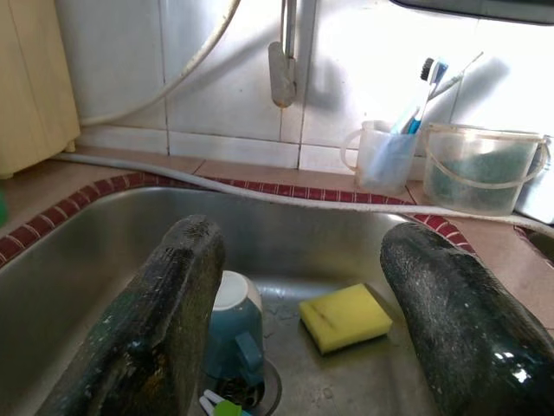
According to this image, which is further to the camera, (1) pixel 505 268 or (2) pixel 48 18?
(2) pixel 48 18

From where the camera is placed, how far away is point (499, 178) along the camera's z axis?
0.364 meters

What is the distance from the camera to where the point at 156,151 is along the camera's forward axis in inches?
20.18

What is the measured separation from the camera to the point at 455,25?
411 mm

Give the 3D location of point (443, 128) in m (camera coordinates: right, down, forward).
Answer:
(0.178, -0.084, 0.375)

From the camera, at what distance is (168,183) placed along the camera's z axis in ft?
1.454

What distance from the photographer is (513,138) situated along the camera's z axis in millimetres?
350

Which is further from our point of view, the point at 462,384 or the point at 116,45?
the point at 116,45

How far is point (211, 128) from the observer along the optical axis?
0.493 metres

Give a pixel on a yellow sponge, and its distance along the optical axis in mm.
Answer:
[345, 317], 425 mm

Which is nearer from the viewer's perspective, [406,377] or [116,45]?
[406,377]

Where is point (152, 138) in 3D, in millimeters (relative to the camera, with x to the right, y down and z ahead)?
(-185, -99, 505)

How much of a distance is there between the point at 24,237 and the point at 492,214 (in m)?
0.475

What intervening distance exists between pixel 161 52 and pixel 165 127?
0.327 ft

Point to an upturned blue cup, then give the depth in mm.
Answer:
(235, 321), 334 mm

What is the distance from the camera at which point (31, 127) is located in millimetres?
382

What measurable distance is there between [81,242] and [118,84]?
230 millimetres

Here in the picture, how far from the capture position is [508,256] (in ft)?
1.104

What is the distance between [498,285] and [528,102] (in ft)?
1.581
